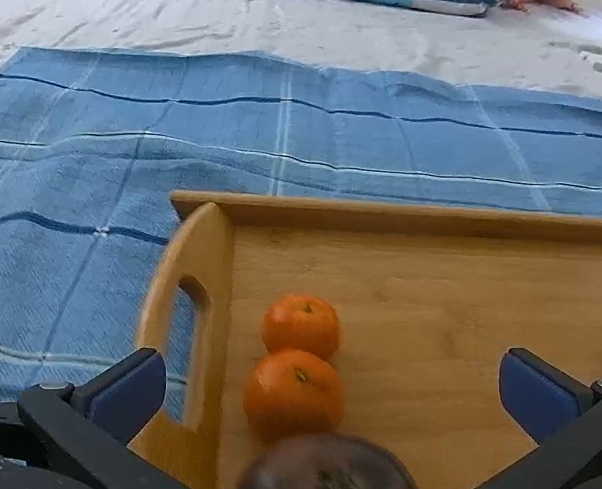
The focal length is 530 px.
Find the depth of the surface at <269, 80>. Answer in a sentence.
Seen from the camera, the surface at <269, 80> lies at a depth of 51.8 cm.
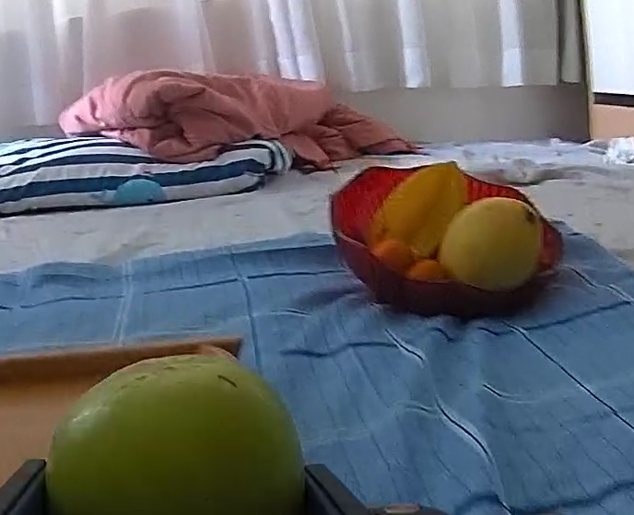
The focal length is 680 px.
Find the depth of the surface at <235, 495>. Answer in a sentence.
Seen from the camera, the surface at <235, 495> lies at a depth of 11.0 cm.
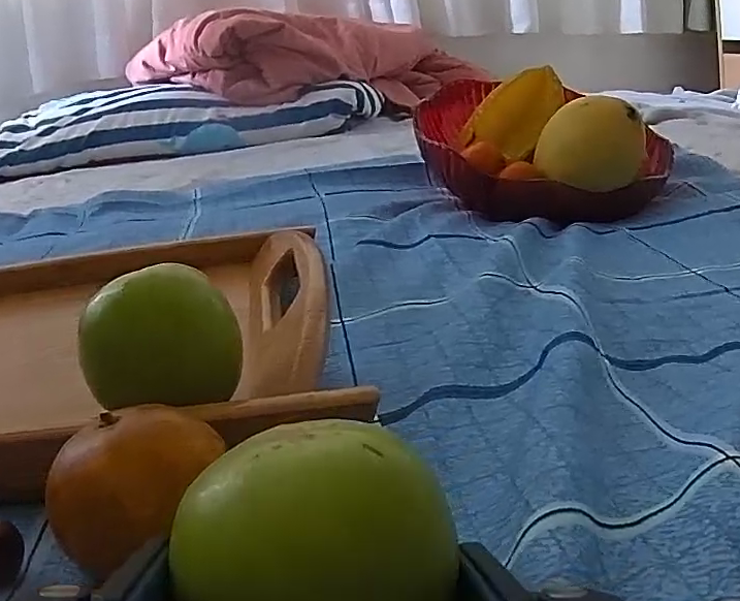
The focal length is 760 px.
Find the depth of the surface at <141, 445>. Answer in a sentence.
Seen from the camera, the surface at <141, 445> lies at a depth of 18.3 cm.
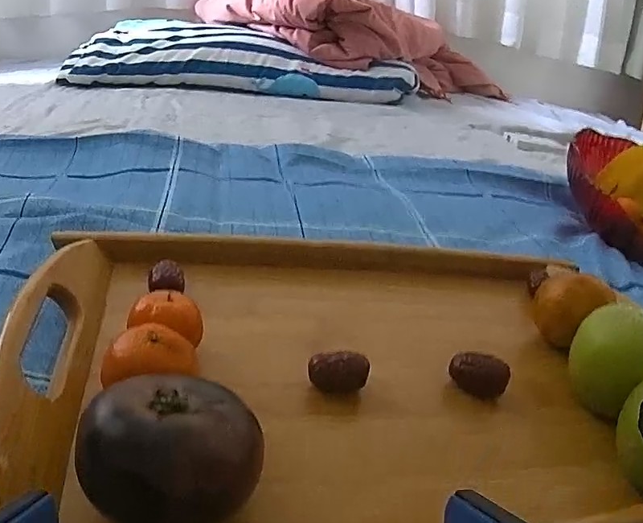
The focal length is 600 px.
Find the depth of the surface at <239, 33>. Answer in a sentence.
Seen from the camera, the surface at <239, 33> lies at a depth of 115.9 cm.
